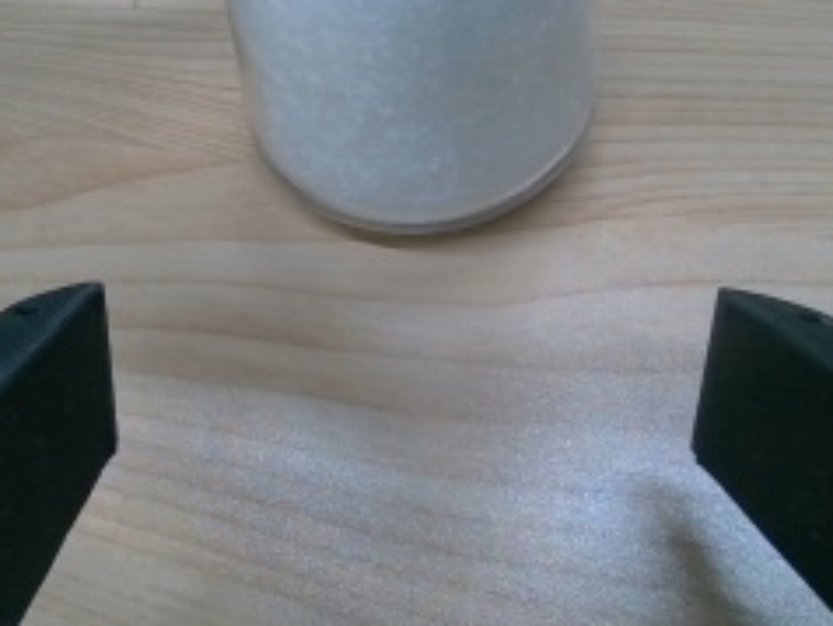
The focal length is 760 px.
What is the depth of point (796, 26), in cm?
19.6
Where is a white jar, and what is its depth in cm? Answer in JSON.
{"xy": [404, 22], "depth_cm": 12.7}
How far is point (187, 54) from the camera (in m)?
0.218
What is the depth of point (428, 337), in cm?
15.2
